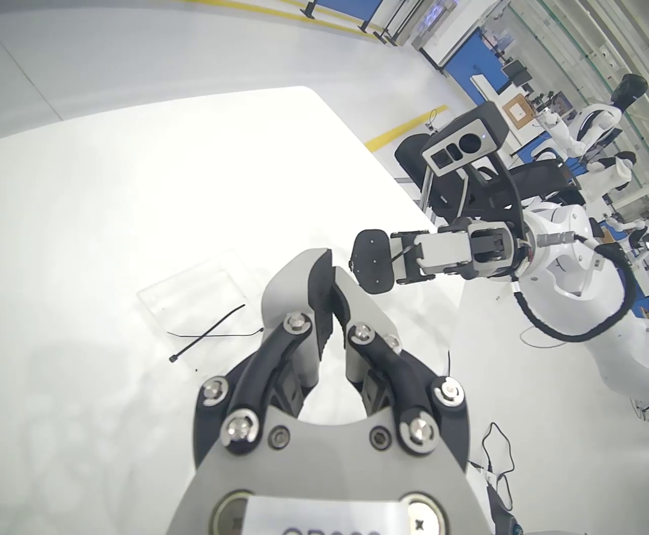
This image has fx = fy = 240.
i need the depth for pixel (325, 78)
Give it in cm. About 220.0 cm.
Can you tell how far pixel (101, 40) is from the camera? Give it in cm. About 105.4 cm.
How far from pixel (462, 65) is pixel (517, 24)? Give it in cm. About 113.1 cm.
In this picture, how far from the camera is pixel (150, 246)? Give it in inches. About 9.7 in.
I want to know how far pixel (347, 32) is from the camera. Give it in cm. About 302.2 cm.
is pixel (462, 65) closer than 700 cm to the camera Yes.
